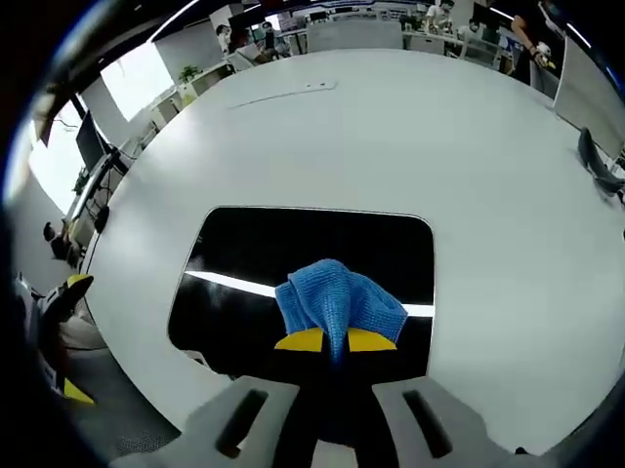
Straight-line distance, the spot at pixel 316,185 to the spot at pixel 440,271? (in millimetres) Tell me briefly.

Somewhere around 140 millimetres.

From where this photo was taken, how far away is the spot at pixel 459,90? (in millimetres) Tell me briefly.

Roughly 300 millimetres.

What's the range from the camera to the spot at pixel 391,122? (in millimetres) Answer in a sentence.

It's about 244 millimetres away.

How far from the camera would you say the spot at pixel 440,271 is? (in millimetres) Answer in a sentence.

The camera is 137 millimetres from the spot at pixel 440,271.

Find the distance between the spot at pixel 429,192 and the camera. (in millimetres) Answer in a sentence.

The spot at pixel 429,192 sits about 175 millimetres away.

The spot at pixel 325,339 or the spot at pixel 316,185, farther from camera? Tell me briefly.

Farther: the spot at pixel 316,185

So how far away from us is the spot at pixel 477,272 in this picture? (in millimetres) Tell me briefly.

About 129 millimetres from the camera.

